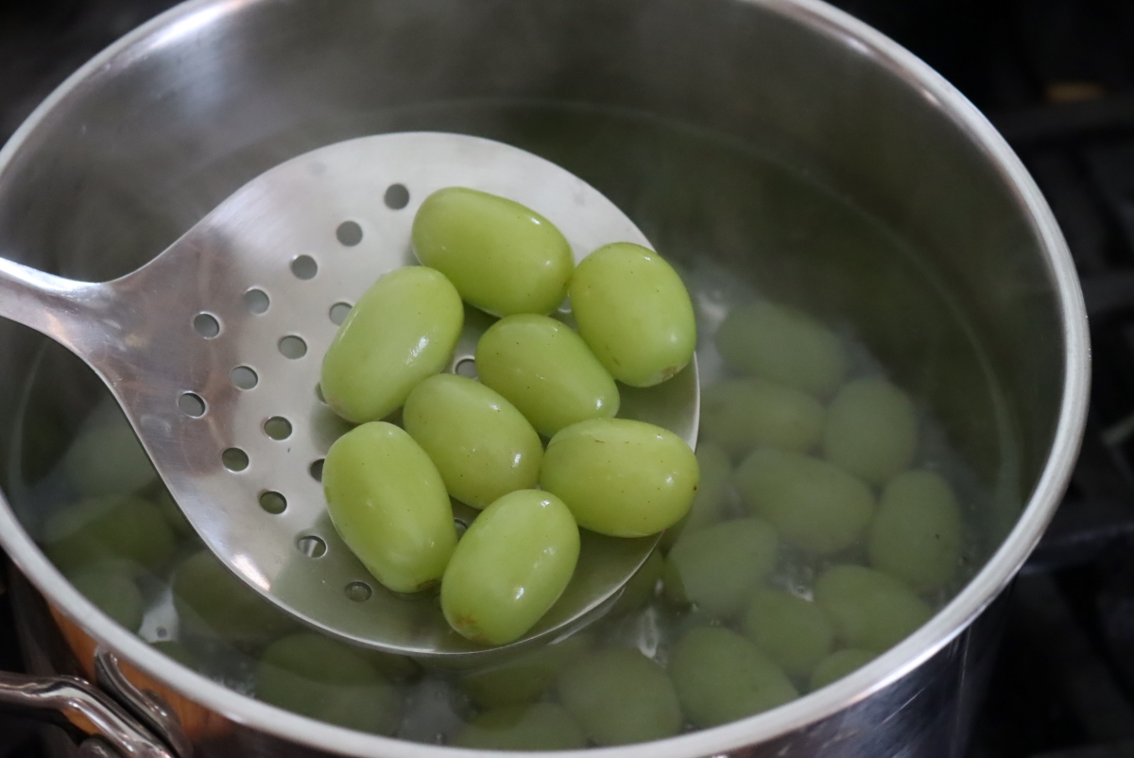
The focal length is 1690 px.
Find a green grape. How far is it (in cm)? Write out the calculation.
Position in the image: (389, 505)
Opposite edges: (355, 428), (427, 587)
Apparent span = sqrt((427 - 355)^2 + (587 - 428)^2) = 175 px
Physical span ≈ 2.5 cm
Depth = focal length * physical span / apparent span = 1690 * 2.5 / 175 = 24.1 cm
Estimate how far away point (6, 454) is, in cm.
27.1
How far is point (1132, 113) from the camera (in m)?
0.342
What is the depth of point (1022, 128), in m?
0.343
